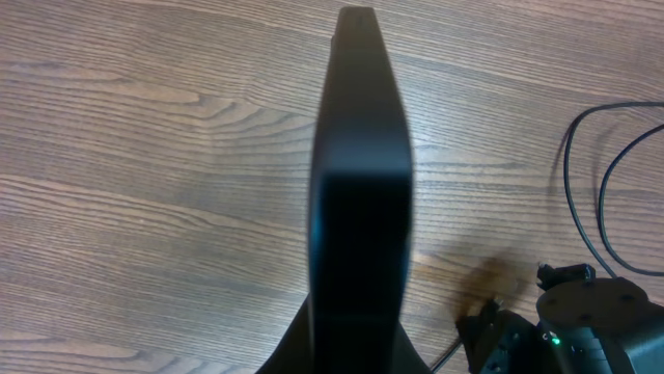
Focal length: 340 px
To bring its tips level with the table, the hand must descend 27.6 cm.
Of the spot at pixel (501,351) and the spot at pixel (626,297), the spot at pixel (626,297) is higher.
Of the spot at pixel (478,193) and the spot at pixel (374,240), the spot at pixel (374,240) is higher.
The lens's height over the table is 37.1 cm.
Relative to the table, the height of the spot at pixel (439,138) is 0.0 cm.
